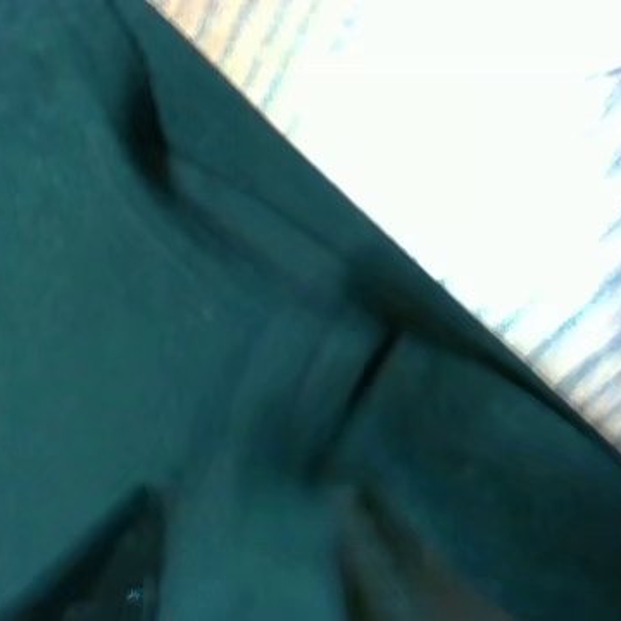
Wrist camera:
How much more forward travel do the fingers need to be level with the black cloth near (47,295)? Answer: Approximately 12.5 cm
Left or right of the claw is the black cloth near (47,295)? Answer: Left
